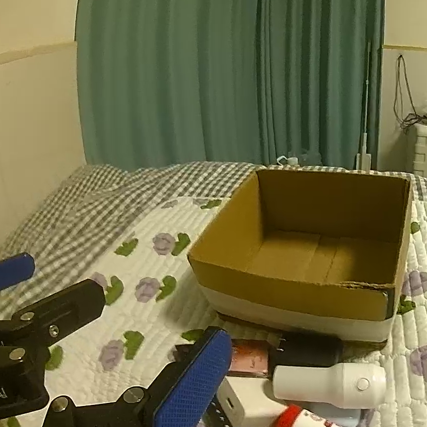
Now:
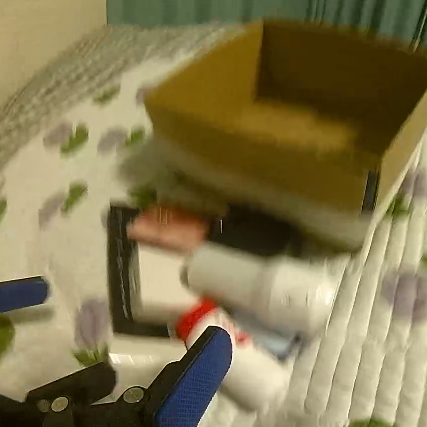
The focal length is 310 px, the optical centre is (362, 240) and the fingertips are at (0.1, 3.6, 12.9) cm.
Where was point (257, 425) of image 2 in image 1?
out of view
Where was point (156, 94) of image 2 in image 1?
[193, 252]
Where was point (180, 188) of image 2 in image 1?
[226, 324]
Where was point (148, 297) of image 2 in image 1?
[251, 412]
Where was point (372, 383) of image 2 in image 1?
out of view
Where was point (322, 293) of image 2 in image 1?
[378, 379]
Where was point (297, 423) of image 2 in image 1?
out of view
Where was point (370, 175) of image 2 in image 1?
[389, 294]
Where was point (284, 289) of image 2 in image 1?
[352, 383]
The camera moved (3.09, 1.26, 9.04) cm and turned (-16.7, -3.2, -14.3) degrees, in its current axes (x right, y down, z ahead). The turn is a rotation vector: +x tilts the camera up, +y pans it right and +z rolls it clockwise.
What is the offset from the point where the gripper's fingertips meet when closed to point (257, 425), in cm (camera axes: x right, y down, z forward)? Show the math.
Match in image 1: out of view, so can't triangulate
Depth ≈ 16.2 cm
Right of the camera ≈ -6.6 cm
Down from the camera ≈ 11.7 cm
Offset = (right, down, depth) - fingertips = (-6.6, 11.7, 16.2) - (0.1, 3.6, 12.9) = (-6.7, 8.1, 3.3) cm
Is that point where the fingertips would close? no
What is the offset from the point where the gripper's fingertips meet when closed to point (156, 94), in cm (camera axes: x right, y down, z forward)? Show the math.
Match in image 1: (193, 252)
Lens distortion: too large to triangulate
Depth ≈ 20.4 cm
Right of the camera ≈ -17.9 cm
Down from the camera ≈ -12.8 cm
Offset = (right, down, depth) - fingertips = (-17.9, -12.8, 20.4) - (0.1, 3.6, 12.9) = (-18.0, -16.4, 7.5) cm
Is that point where the fingertips would close? no
